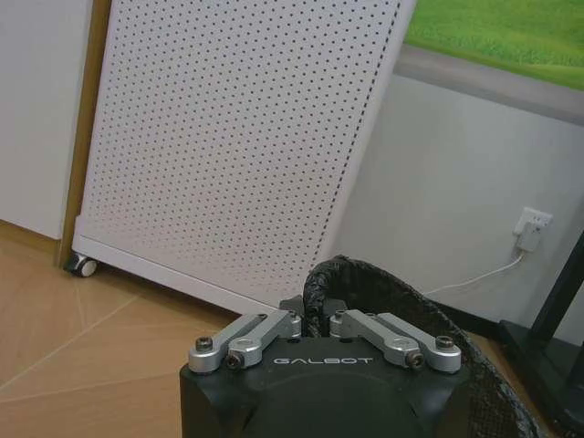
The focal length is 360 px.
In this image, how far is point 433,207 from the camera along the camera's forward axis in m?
1.127

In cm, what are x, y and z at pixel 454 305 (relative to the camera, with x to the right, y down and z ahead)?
(53.2, 26.8, 118.1)

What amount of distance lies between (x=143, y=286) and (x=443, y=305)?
90.6 cm

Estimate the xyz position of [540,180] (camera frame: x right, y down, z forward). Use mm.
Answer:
(730, -129, 1053)

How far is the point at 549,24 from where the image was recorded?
968 mm

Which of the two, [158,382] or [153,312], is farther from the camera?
[153,312]

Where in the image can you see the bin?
(401,306)

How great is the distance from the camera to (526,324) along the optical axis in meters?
1.148

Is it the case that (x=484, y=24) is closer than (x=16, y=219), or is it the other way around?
(x=16, y=219)

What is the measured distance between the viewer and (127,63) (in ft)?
2.313

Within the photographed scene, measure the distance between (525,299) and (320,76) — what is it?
984 millimetres

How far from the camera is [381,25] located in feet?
2.001

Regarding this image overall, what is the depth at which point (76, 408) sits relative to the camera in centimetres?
52.0

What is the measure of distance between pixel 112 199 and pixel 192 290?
0.262 metres

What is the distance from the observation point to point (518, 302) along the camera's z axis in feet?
3.739

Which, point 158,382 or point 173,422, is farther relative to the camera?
point 158,382

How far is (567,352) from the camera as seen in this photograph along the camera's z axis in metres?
1.021

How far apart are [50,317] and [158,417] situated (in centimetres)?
31.2
